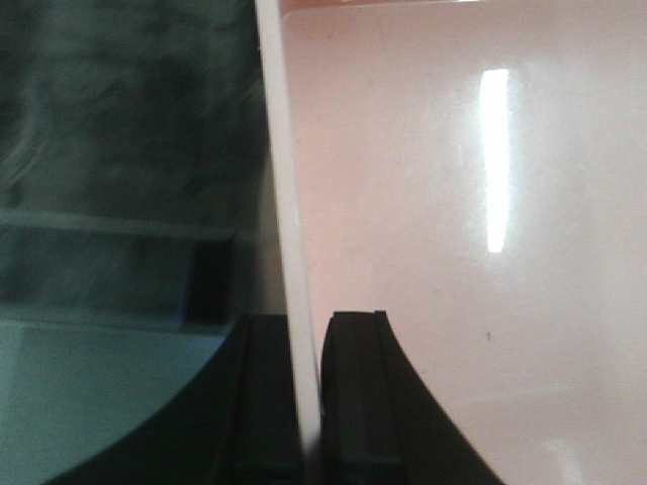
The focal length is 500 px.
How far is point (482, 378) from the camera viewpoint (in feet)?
0.647

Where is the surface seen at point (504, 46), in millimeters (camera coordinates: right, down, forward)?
(81, -73, 211)

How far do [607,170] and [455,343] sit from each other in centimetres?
9.7

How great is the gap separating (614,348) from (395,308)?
88mm

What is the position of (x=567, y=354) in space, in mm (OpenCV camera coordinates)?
(102, 54, 201)

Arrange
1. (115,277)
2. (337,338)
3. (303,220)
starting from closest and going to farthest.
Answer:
(337,338) → (303,220) → (115,277)

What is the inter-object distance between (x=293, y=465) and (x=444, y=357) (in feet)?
0.453

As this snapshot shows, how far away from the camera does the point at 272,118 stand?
0.119m

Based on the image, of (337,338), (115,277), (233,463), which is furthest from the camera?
(115,277)

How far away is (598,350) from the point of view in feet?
0.656

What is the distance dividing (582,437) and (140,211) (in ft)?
0.740

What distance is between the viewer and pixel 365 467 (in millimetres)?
67

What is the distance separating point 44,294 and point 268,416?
0.249 meters

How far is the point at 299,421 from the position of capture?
0.263 feet

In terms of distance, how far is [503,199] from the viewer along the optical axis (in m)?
0.207

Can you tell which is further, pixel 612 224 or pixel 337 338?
pixel 612 224

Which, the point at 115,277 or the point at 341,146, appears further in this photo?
the point at 115,277

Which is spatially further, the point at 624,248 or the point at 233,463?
the point at 624,248

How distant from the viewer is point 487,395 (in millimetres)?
197

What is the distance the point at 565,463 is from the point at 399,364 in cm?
15.0

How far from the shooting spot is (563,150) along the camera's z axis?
209 millimetres

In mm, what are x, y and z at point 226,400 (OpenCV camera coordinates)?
(-14, 29, 79)

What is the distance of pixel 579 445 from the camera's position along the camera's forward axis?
0.199 metres
